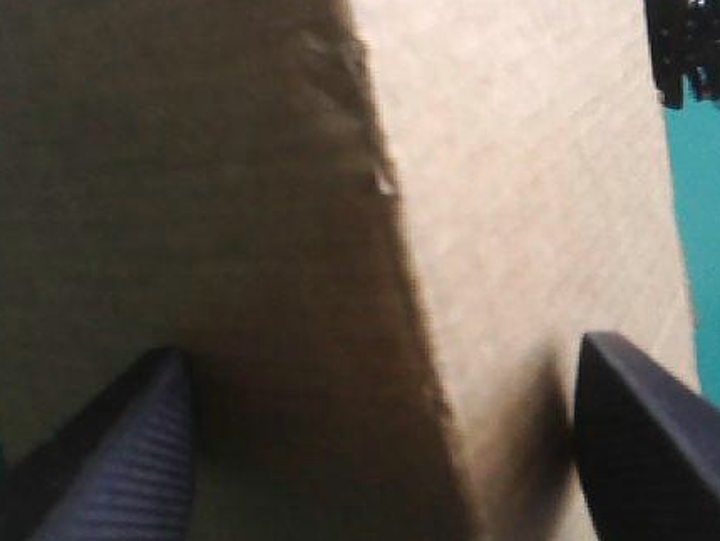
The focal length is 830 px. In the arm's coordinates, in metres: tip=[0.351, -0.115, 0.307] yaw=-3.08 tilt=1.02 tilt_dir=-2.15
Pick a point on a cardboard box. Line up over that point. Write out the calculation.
Cardboard box: at (262, 156)
Where the gripper would land: (385, 400)
Offset right in the picture ≈ -0.033 m
Offset up in the picture ≈ 0.025 m
Picture right, in the arm's axes = (cos(yaw), sin(yaw)) = (cos(-3.08), sin(-3.08)) = (-0.998, -0.062)
Picture up, in the arm's axes = (-sin(yaw), cos(yaw)) = (0.062, -0.998)
Move = offset right × picture right + offset up × picture up = -0.033 × (-0.998, -0.062) + 0.025 × (0.062, -0.998) = (0.034, -0.023) m
Goal = tip + move = (0.351, -0.115) + (0.034, -0.023) = (0.385, -0.138) m
Distance to move = √(0.034² + (-0.023)²) = 0.041 m
Lined up already (within 0.02 m)? 0.041 ≥ 0.02, so no
